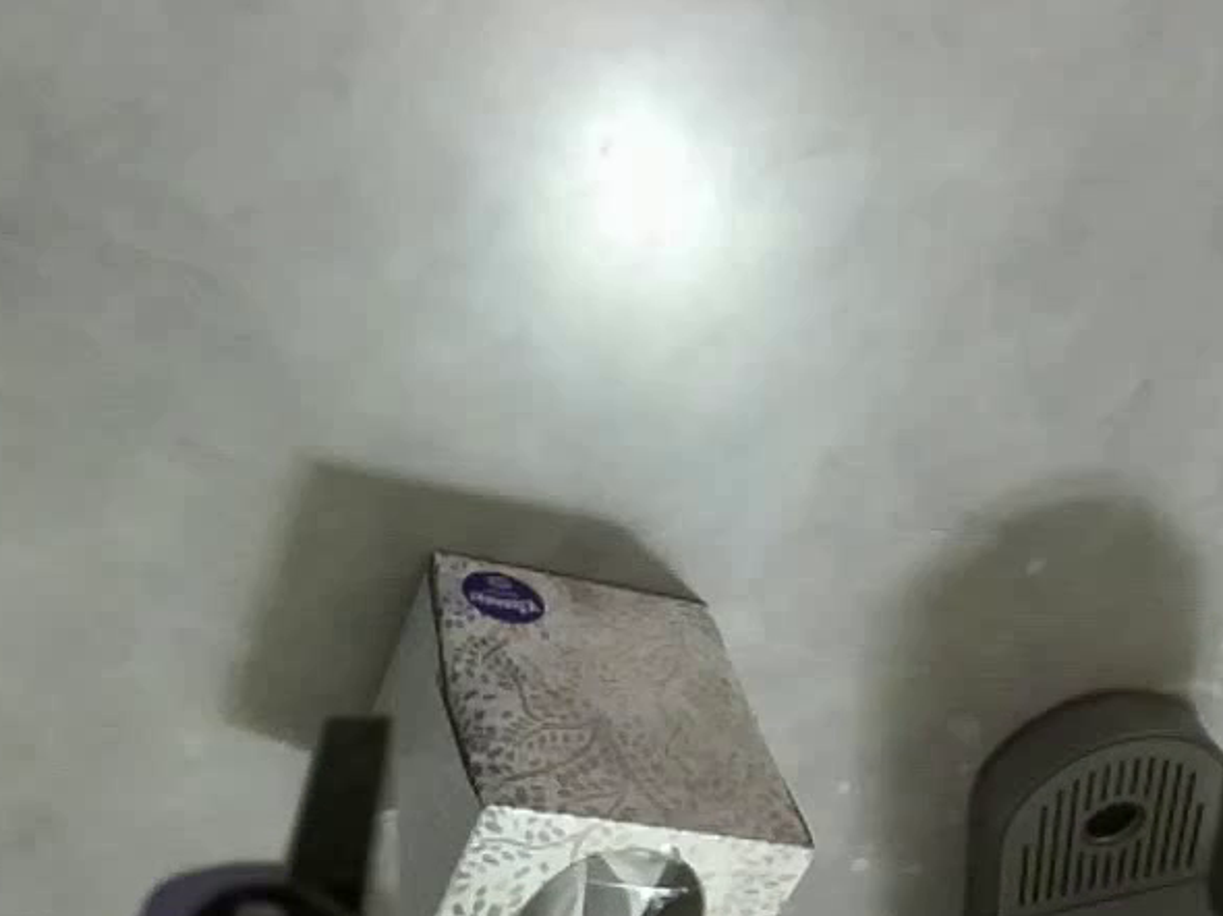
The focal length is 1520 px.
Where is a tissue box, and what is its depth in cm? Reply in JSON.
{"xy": [591, 850], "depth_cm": 46.0}
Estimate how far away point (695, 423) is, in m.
0.527
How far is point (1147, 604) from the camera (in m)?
0.616
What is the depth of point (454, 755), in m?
0.468
